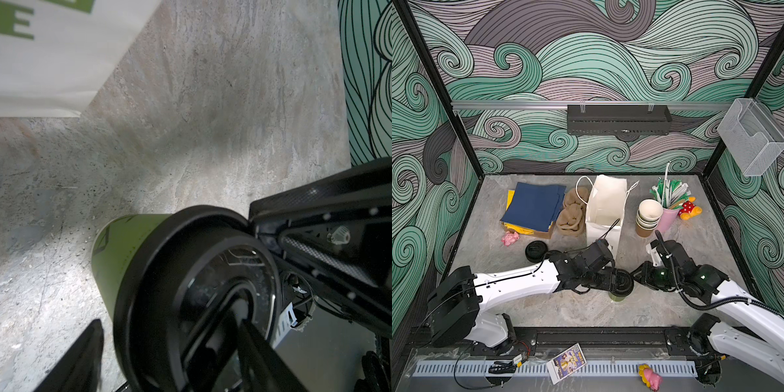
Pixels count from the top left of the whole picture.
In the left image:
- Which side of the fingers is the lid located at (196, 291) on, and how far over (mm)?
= 12 to the right
